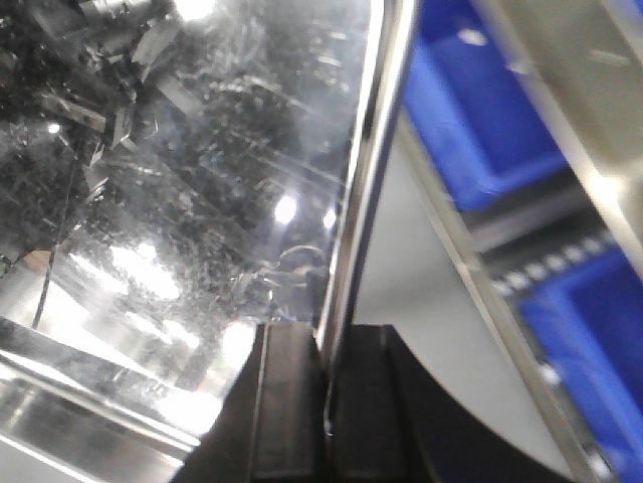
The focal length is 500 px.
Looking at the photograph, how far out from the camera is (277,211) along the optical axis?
0.164 m

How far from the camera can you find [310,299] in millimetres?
144

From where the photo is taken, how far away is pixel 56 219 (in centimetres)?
18.2

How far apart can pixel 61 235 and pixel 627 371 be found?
2.909 feet

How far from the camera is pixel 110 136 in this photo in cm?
17.9

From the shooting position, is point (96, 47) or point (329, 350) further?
point (96, 47)

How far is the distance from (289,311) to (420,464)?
84 mm

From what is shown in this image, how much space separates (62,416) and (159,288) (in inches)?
2.43

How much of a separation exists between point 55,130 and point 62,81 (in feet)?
0.060

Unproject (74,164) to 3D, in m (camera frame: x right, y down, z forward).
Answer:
(-0.089, -0.022, 0.181)

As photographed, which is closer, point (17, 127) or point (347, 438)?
point (347, 438)

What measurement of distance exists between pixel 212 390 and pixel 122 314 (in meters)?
0.042

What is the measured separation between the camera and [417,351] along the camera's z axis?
104.0cm

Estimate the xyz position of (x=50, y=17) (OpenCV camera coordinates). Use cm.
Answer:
(-10.1, -7.7, 18.7)

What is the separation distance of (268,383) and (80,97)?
0.143 m

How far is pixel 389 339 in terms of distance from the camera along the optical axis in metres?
0.105

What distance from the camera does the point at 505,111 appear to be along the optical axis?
89.8 centimetres

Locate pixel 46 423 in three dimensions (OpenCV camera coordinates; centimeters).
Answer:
(-9.9, 7.2, 18.2)

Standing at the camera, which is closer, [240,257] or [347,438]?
[347,438]

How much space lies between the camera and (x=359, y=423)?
0.084m

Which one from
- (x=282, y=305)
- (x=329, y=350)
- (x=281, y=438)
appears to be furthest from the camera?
(x=282, y=305)

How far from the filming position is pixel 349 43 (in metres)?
0.145

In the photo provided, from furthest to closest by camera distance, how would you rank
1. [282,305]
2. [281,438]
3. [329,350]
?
[282,305], [329,350], [281,438]
